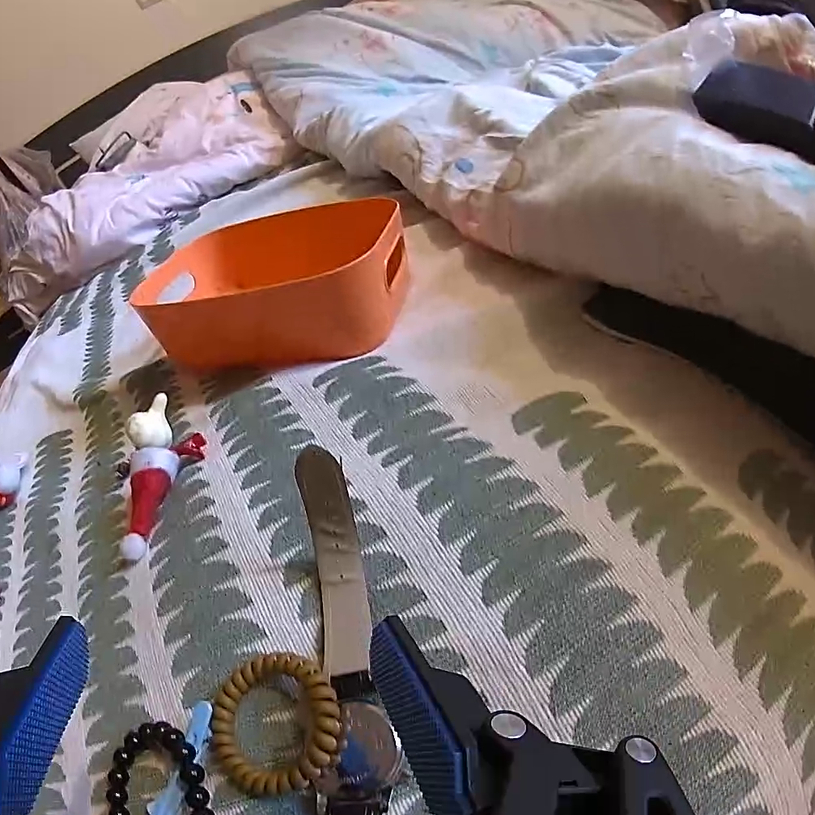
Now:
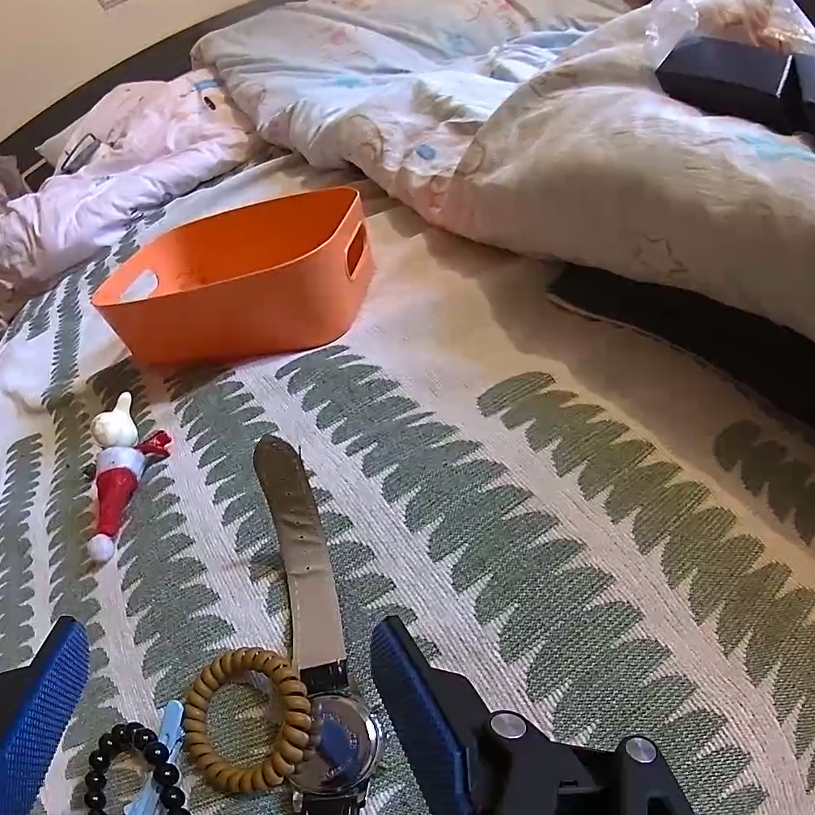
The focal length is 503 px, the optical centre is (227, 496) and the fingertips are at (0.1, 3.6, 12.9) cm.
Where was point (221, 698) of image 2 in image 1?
[250, 701]
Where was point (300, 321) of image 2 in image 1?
[338, 330]
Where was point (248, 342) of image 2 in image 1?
[286, 349]
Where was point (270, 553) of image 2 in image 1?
[304, 560]
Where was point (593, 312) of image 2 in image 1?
[627, 334]
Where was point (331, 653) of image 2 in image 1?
[362, 661]
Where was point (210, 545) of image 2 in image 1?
[245, 550]
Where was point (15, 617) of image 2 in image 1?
[41, 612]
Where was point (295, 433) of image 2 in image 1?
[331, 442]
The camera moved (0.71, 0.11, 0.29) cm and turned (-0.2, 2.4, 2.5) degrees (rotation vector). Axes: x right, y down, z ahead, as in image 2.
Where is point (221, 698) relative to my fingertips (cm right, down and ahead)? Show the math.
Match in image 1: (250, 701)
Lens distortion: too large to triangulate
Depth ≈ 18.7 cm
Right of the camera ≈ -0.2 cm
Down from the camera ≈ 8.0 cm
Offset = (right, down, depth) - fingertips = (-0.2, 8.0, 18.7) - (0.1, 3.6, 12.9) = (-0.3, 4.4, 5.8) cm
Between the fingers? no
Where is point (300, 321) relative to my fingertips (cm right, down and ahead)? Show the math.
Match in image 1: (338, 330)
Lens distortion: small
Corrected for the turn = (338, 330) rotated by (0.2, -2.4, -2.5) degrees = (309, 325)
Disparity in x = 309 - 300 = 9 px, too small to triangulate
Depth ≈ 28.9 cm
Right of the camera ≈ 4.5 cm
Down from the camera ≈ -10.6 cm
Offset = (right, down, depth) - fingertips = (4.5, -10.6, 28.9) - (0.1, 3.6, 12.9) = (4.4, -14.2, 16.0) cm
Between the fingers? no
